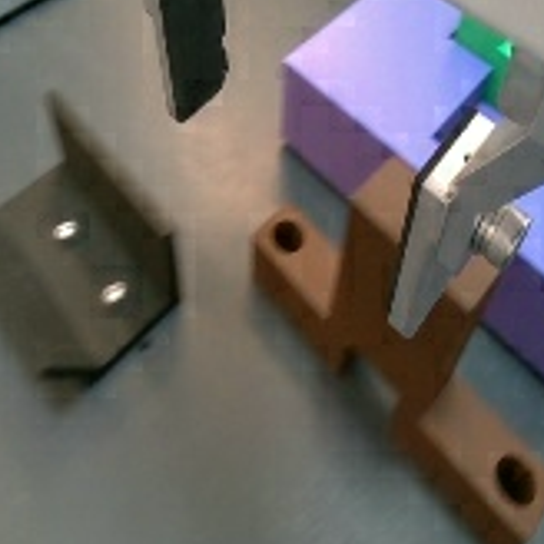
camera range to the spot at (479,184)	0.102 m
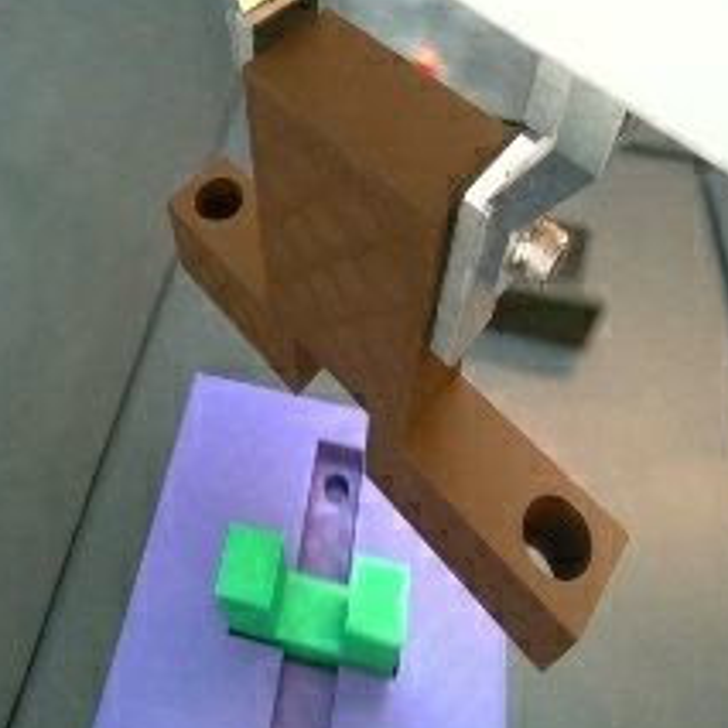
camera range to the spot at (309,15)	0.150 m
